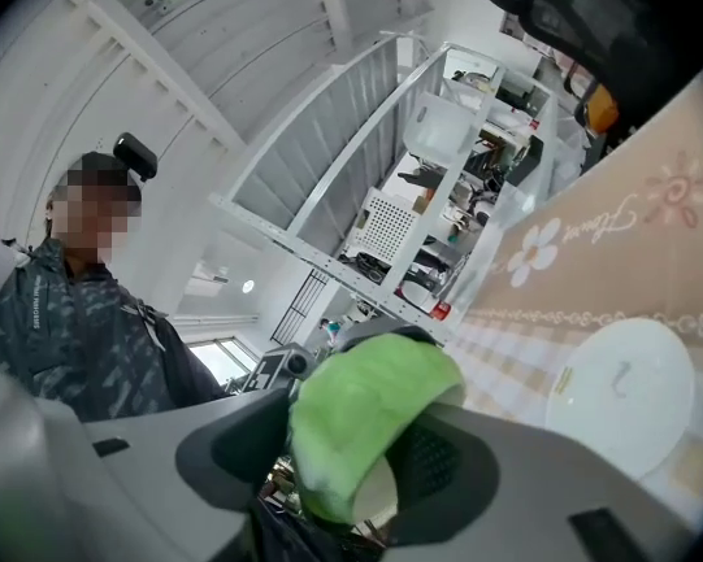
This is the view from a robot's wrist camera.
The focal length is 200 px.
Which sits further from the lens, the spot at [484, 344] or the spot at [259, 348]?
The spot at [259, 348] is further.
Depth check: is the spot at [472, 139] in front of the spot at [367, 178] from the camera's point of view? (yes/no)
Yes
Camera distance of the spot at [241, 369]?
It's about 472.9 centimetres away.
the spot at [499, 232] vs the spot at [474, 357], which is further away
The spot at [499, 232].
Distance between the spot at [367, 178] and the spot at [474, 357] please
They're about 109.0 centimetres apart.
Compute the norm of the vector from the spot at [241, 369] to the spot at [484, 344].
Somewhere around 600.9 centimetres.
